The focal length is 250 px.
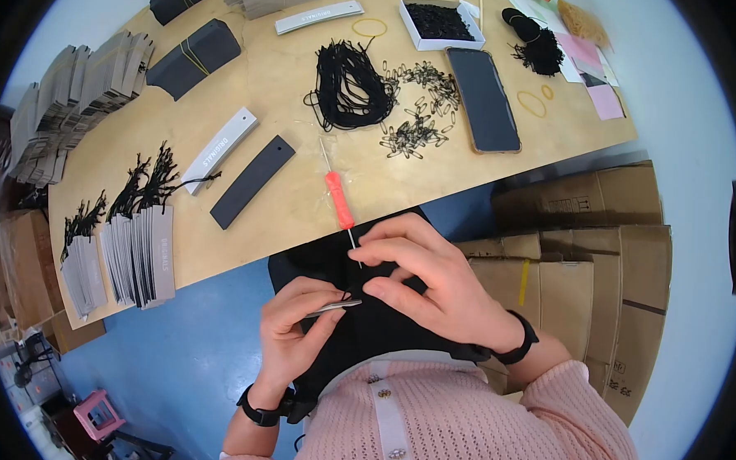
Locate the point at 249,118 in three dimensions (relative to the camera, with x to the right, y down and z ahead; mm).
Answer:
(-144, -138, 266)

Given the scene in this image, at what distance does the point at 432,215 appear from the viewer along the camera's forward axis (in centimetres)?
107.2

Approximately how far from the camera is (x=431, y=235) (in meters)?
0.204

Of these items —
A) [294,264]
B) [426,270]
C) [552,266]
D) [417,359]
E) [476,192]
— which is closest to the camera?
[426,270]

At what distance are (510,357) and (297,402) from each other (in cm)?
26.6

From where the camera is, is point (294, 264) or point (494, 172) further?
point (294, 264)

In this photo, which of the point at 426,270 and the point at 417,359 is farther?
the point at 417,359

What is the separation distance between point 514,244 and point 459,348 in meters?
0.599

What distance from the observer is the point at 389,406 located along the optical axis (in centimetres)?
21.2

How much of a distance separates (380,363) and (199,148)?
1.295ft

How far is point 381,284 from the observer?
0.632 ft

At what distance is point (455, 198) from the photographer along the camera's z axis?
1033mm

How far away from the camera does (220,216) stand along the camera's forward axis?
0.884ft

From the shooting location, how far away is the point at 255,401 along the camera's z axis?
0.756ft

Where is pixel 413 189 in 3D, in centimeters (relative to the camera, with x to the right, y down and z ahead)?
(5.3, -4.7, 28.6)

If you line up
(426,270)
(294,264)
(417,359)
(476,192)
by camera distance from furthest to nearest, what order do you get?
1. (476,192)
2. (294,264)
3. (417,359)
4. (426,270)

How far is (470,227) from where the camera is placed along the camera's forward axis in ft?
3.535

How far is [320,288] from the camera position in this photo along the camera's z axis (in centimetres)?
23.2

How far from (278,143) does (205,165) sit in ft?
0.326

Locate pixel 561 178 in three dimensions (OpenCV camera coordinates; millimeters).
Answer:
(664, -184, 672)

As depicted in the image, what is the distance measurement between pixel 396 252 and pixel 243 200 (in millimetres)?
192

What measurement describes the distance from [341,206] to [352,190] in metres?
0.023
